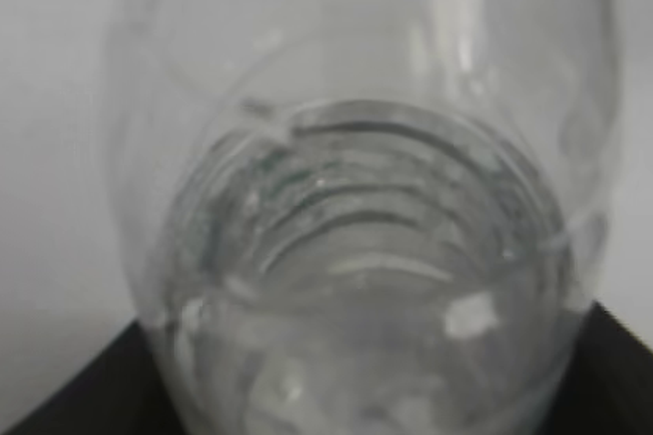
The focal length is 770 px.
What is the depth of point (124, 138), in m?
0.238
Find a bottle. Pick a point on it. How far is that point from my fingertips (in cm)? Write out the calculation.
Where the fingertips would meet: at (370, 332), depth ≈ 12.0 cm
Bottle: at (361, 52), depth ≈ 27.0 cm
Forward = object depth − fingertip depth = 27.0 − 12.0 = 15.0 cm
Right of the fingertips ≈ 0.0 cm
Down from the fingertips ≈ -5.4 cm
Total distance = √(forward² + right² + down²) = √(15.0² + 0.0² + (-5.4)²) = 15.9 cm
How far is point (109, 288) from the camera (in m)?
0.193
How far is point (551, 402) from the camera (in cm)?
10.4
